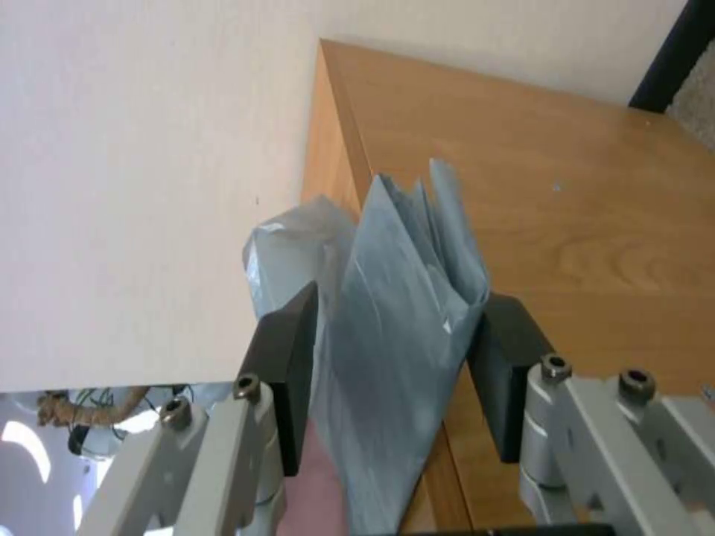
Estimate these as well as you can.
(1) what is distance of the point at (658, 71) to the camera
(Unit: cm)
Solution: 41.6 centimetres.
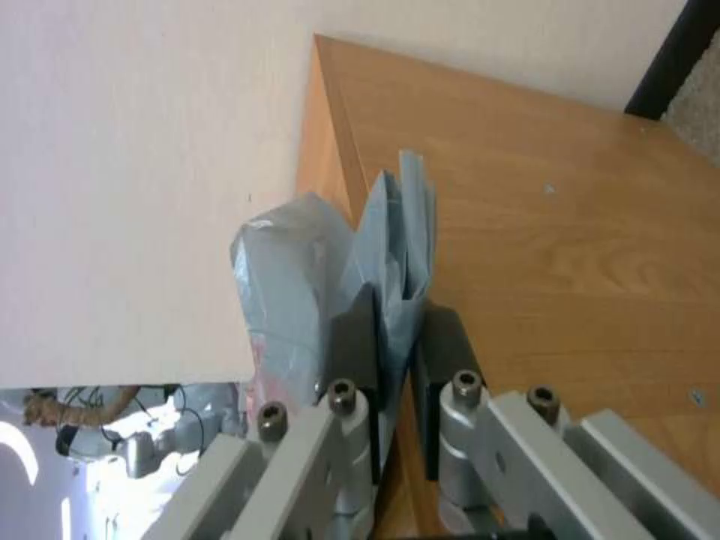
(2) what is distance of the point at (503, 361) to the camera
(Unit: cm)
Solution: 16.0 centimetres.
